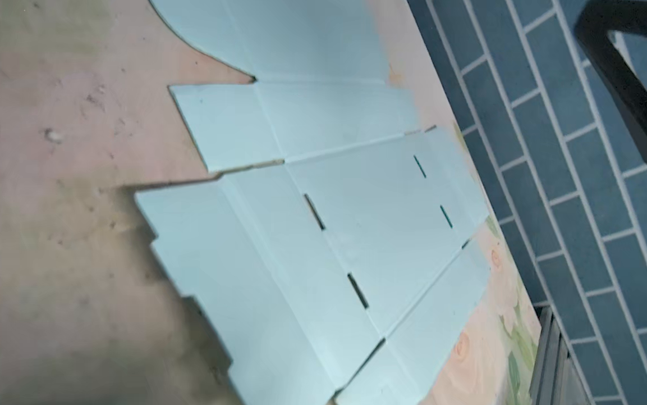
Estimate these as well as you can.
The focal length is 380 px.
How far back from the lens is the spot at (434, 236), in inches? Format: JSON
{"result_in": 11}
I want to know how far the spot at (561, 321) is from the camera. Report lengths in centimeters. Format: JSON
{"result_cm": 48}
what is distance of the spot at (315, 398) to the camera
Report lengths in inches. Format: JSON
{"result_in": 6}
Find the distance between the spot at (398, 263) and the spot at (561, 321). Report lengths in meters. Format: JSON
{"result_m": 0.40}
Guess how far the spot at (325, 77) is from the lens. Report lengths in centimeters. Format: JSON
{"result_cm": 26}
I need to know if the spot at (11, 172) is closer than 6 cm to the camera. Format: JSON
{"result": false}
